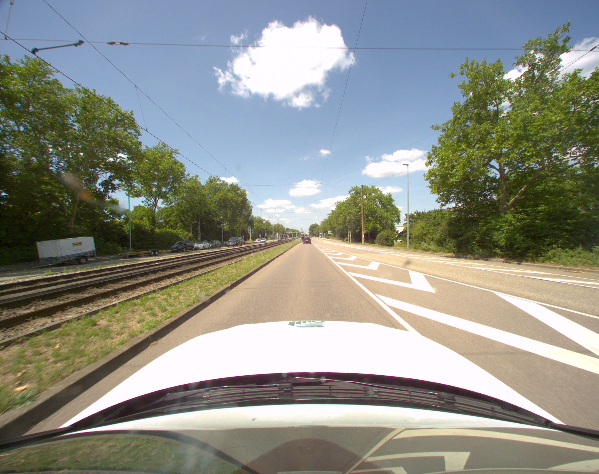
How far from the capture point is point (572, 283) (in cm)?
754

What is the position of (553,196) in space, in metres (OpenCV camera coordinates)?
(17.58, -2.73, 15.77)

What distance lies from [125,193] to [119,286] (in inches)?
1323

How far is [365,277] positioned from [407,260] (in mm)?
7279

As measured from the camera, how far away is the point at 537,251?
13.0 metres

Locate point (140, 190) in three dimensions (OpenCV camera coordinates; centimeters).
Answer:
(-2360, -643, 3242)

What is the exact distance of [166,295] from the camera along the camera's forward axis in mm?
5578

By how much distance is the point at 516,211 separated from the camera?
1495 centimetres

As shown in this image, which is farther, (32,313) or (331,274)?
(331,274)

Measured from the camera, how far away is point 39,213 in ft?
60.5

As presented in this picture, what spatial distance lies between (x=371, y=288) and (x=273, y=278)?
3.67 m

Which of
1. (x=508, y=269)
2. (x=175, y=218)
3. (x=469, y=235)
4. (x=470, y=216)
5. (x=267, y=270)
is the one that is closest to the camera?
(x=267, y=270)

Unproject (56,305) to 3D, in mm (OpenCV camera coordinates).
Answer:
(-5304, 1482, 4807)

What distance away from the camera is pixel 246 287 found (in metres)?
7.00

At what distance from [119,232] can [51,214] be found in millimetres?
9643

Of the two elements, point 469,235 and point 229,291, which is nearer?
point 229,291

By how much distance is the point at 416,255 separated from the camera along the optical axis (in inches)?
748

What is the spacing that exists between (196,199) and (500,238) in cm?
4538

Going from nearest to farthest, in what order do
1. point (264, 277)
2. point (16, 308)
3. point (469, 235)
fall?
point (16, 308) → point (264, 277) → point (469, 235)

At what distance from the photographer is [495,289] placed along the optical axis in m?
6.38

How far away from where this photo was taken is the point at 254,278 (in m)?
8.55

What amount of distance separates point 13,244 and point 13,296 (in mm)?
19486

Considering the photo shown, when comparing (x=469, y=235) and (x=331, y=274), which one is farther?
(x=469, y=235)
